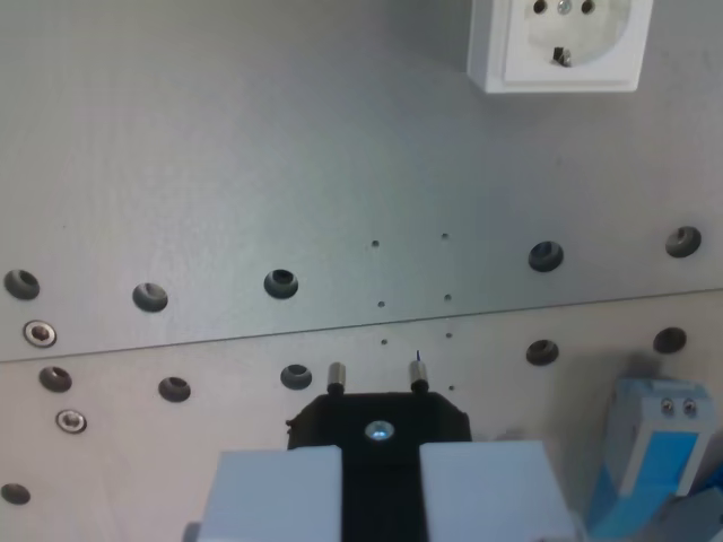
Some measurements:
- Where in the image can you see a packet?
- not in this picture
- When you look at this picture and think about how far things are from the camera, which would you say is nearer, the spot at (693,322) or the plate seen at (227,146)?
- the plate seen at (227,146)
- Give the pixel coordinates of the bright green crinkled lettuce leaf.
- no bright green crinkled lettuce leaf in view
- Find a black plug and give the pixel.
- (379,419)
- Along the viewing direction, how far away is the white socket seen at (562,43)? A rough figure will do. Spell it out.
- twenty-eight centimetres
